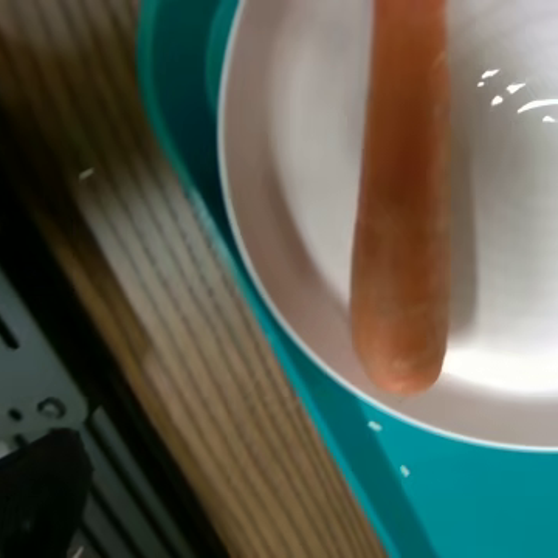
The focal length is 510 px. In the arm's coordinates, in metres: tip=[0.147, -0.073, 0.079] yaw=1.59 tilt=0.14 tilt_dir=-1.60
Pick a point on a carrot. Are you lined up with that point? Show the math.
Carrot: pixel (400, 265)
Going straight down, the gripper lands at: (352, 312)
Error right in the image ≈ 0.012 m
Error up in the image ≈ 0.017 m
Image right, in the arm's axes = (cos(yaw), sin(yaw)) = (cos(1.59), sin(1.59)) = (-0.019, 1.000)
Image up, in the arm's axes = (-sin(yaw), cos(yaw)) = (-1.000, -0.019)
Move = error right × image right + error up × image up = 0.012 × (-0.019, 1.000) + 0.017 × (-1.000, -0.019) = (-0.017, 0.012) m
New position = tip + move = (0.147, -0.073) + (-0.017, 0.012) = (0.130, -0.061) m
Distance to move = √((-0.017)² + 0.012²) = 0.021 m
Lined up (within 0.02 m)? 0.021 ≥ 0.02, so no
